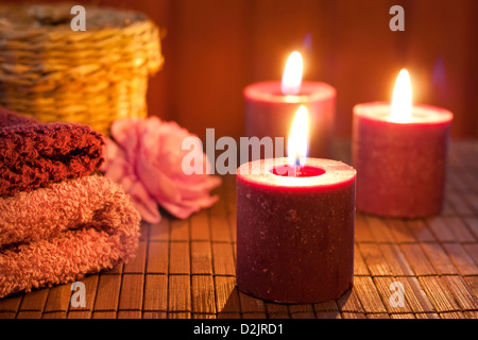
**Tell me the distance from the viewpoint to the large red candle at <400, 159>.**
Its depth is about 21.8 inches.

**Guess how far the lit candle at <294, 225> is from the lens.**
Close to 18.1 inches.

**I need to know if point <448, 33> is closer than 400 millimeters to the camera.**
nope

